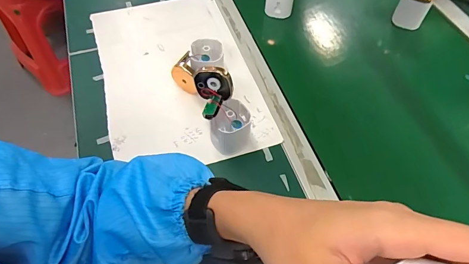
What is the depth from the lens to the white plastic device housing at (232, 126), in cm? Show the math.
Edges: (230, 98), (230, 155)
Physical span across the view ≈ 8.3 cm
Span in pixels = 155 − 98 = 57 px
Focal length ≈ 340 px
Distance from the camera = focal length × physical span ÷ span in pixels = 340 × 8.3 ÷ 57 = 49.5 cm
